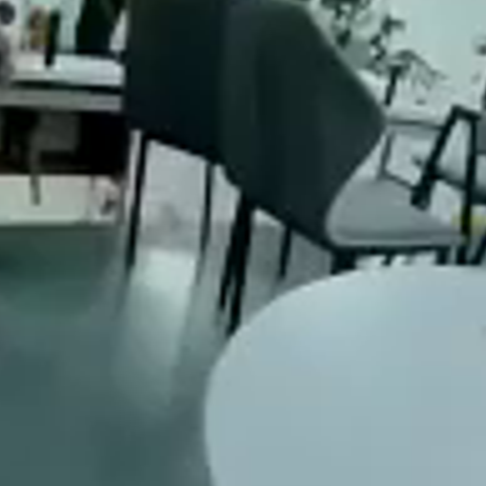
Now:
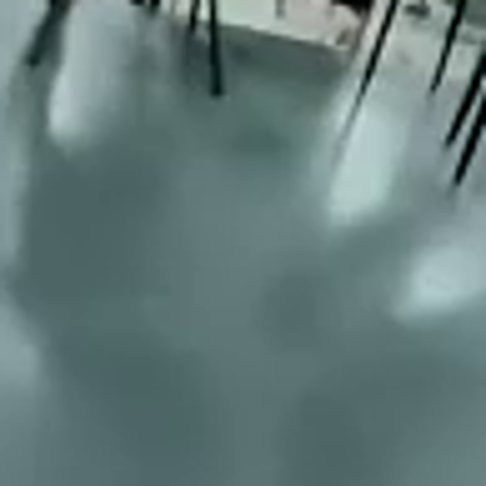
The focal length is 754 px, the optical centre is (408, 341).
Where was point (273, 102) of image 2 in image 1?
[31, 319]
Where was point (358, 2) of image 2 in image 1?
[114, 172]
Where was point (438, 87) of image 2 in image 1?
[205, 249]
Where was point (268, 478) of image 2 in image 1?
out of view
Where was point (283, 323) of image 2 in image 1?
out of view
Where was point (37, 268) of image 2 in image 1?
out of view
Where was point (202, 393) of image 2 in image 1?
out of view
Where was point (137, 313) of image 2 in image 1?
out of view
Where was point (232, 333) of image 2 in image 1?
out of view
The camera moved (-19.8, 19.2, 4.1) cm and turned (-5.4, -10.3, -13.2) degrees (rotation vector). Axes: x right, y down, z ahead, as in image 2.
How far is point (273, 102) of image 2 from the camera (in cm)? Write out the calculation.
In image 1: (31, 319)
Lens distortion: too large to triangulate
Depth by eye ≈ 184.5 cm
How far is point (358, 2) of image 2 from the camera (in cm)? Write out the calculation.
In image 1: (114, 172)
Lens distortion: too large to triangulate
Depth by eye ≈ 259.0 cm
